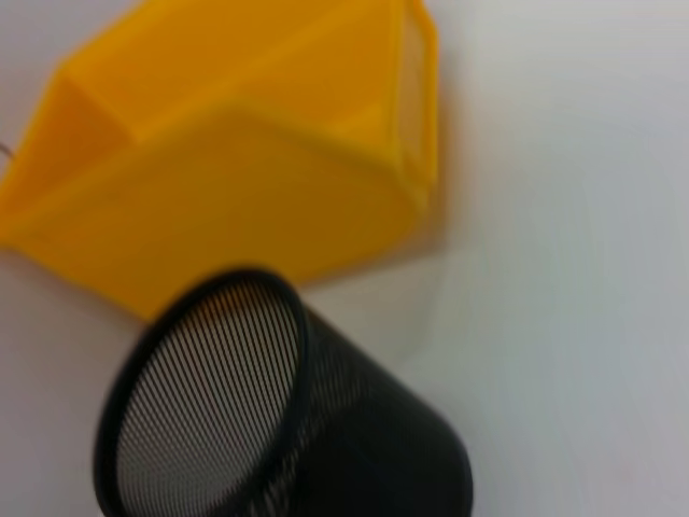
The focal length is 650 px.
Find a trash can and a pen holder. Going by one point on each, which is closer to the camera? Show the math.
Trash can: at (248, 194), depth ≈ 28.3 cm
Pen holder: at (216, 409), depth ≈ 22.3 cm
Depths: 22.3 < 28.3
Closer to the camera: pen holder
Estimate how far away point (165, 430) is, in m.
0.218
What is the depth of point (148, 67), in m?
0.389
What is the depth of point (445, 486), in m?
0.217
